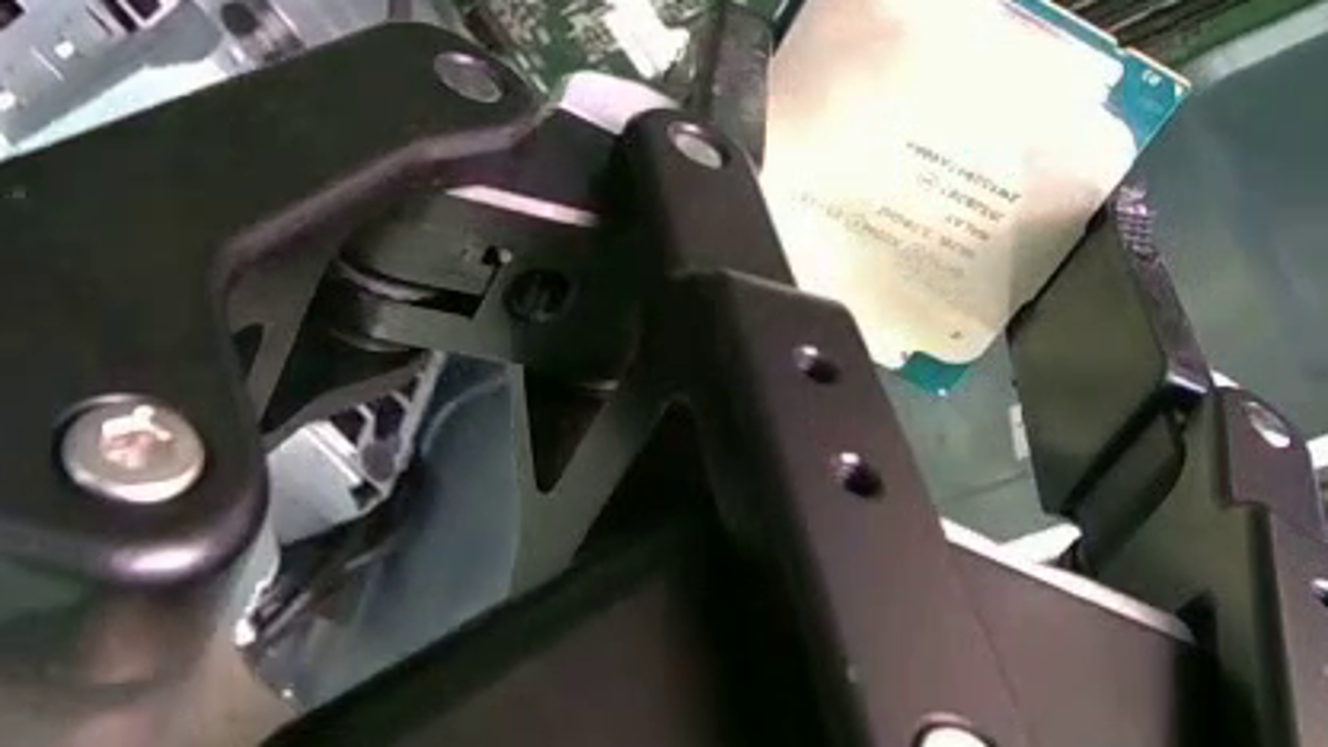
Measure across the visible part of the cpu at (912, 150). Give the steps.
Real span ≈ 4.3 cm
Opposite edges: (768, 66), (1074, 245)
Apparent span = √((1074 - 768)² + (245 - 66)²) = 355 px
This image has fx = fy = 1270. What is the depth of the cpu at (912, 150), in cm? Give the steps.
Distance from the camera = focal length × real span / apparent span = 1270 × 4.3 / 355 = 15.4 cm
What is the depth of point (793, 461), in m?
0.08
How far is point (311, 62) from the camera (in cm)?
9.6
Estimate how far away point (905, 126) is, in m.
0.14
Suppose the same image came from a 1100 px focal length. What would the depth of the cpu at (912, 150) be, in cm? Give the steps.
Distance from the camera = focal length × real span / apparent span = 1100 × 4.3 / 355 = 13.3 cm
